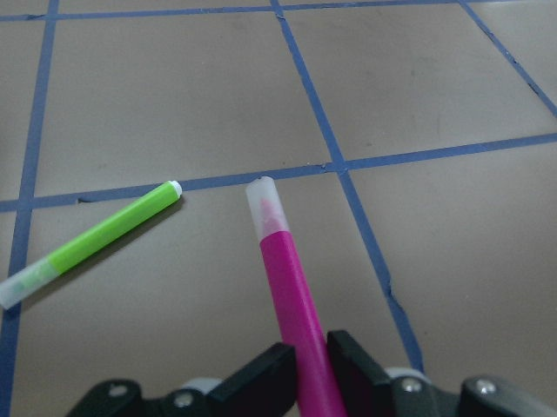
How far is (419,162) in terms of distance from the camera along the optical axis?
1.144 feet

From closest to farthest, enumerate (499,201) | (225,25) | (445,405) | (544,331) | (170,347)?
(445,405) < (170,347) < (544,331) < (499,201) < (225,25)

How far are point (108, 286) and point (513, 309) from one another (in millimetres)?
275

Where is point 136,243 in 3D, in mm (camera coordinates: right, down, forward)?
(-100, 24, 281)

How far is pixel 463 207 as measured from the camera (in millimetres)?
326

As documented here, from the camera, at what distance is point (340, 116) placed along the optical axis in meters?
0.371

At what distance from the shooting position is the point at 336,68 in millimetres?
409

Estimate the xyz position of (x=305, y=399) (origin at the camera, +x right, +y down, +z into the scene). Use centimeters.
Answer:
(0.8, 6.3, 13.3)

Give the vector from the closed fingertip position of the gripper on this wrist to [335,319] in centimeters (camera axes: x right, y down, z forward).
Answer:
(2.4, 1.5, 10.5)

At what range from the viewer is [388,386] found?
111 millimetres

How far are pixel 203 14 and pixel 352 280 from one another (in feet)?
1.099

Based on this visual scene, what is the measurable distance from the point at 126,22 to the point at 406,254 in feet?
1.193

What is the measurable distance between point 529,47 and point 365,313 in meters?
0.395

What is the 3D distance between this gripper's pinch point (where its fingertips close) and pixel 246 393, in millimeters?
52

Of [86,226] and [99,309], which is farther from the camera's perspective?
[86,226]

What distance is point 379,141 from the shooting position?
0.358 meters

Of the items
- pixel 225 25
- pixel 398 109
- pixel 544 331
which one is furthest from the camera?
pixel 225 25

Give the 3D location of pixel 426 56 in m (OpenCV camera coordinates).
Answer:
(0.156, -0.163, 0.435)

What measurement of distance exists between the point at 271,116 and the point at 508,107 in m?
0.238

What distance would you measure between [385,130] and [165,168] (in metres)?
0.196

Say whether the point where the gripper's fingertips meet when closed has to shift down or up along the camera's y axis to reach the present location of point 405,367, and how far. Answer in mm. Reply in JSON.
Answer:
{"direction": "down", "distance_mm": 41}

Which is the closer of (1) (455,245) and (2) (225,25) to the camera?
(1) (455,245)

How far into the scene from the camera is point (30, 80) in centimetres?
36.1

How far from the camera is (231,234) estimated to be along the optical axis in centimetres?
29.3

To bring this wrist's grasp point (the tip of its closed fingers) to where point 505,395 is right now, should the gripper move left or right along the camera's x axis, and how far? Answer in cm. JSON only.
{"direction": "right", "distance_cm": 4.4}

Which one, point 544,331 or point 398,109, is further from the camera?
point 398,109

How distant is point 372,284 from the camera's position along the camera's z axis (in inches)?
11.07
